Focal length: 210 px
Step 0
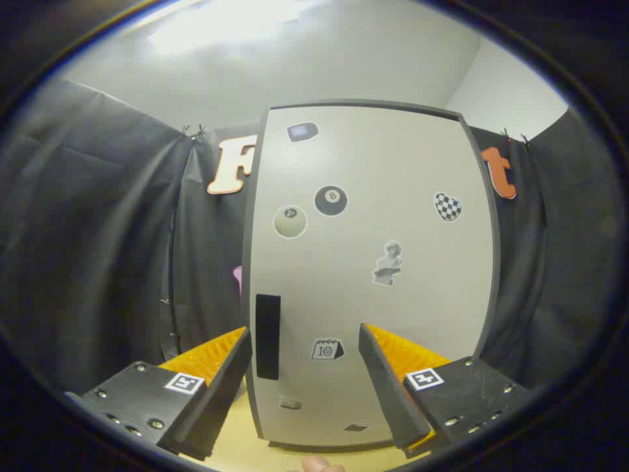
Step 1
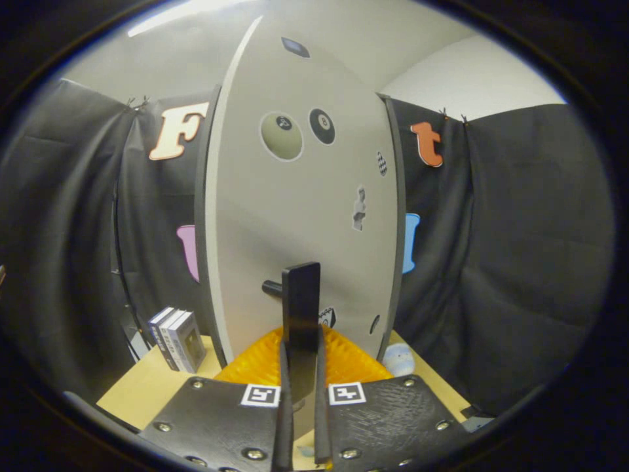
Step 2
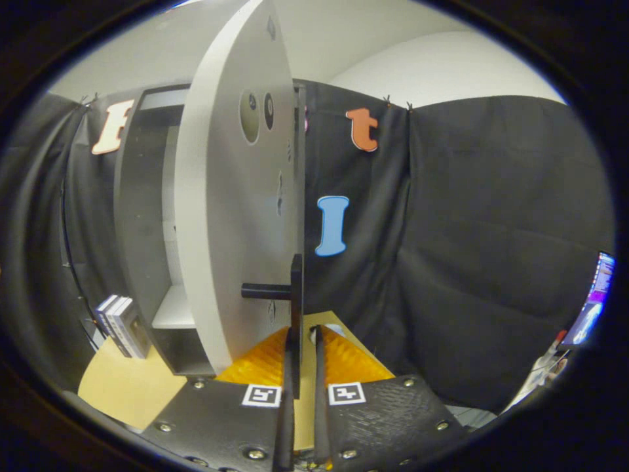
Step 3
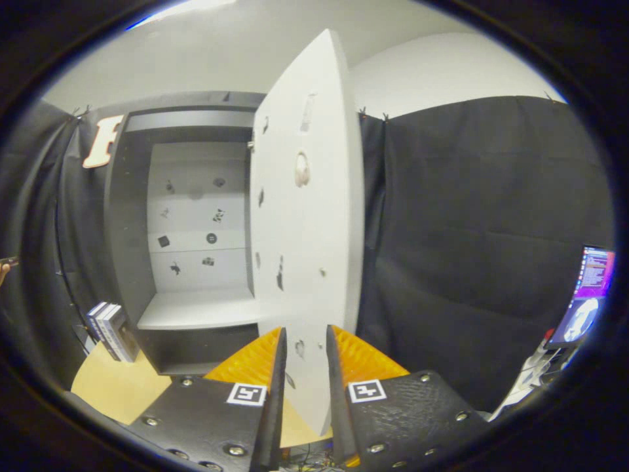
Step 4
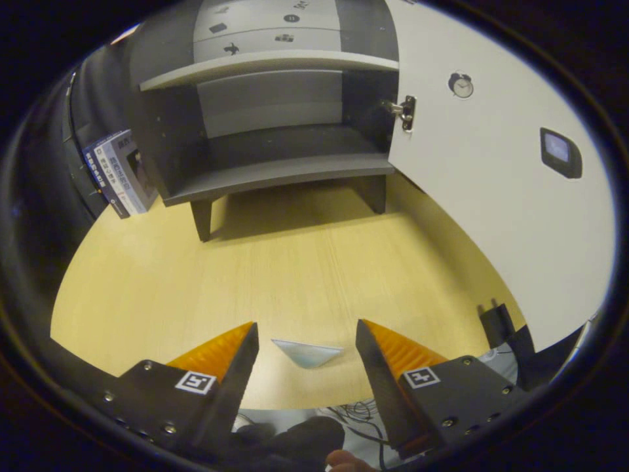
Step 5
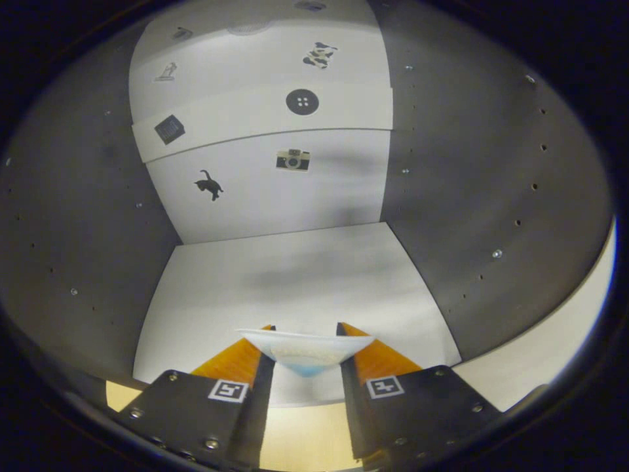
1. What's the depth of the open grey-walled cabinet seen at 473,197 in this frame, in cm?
roughly 13.4 centimeters
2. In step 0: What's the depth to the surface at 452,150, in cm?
roughly 26.0 centimeters
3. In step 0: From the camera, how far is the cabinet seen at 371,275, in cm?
roughly 24.1 centimeters
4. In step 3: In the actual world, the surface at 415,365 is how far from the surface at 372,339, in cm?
roughly 40.8 centimeters
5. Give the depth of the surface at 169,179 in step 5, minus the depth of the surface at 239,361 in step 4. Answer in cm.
15.6 centimeters
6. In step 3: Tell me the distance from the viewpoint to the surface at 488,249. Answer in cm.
roughly 65.8 centimeters
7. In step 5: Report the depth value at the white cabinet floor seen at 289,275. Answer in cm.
roughly 25.4 centimeters
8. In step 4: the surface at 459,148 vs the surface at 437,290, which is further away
the surface at 437,290
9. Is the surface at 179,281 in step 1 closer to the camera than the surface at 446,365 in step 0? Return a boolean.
false
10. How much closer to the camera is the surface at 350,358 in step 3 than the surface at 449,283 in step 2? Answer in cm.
77.6 centimeters
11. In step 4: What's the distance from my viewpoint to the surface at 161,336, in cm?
roughly 22.7 centimeters
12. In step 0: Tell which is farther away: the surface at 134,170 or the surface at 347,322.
the surface at 134,170
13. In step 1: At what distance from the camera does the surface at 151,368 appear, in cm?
roughly 47.0 centimeters
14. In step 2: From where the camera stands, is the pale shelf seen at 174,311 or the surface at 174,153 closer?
the pale shelf seen at 174,311
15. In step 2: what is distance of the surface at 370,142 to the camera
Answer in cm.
roughly 101.2 centimeters
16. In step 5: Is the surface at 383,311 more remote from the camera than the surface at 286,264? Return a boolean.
false
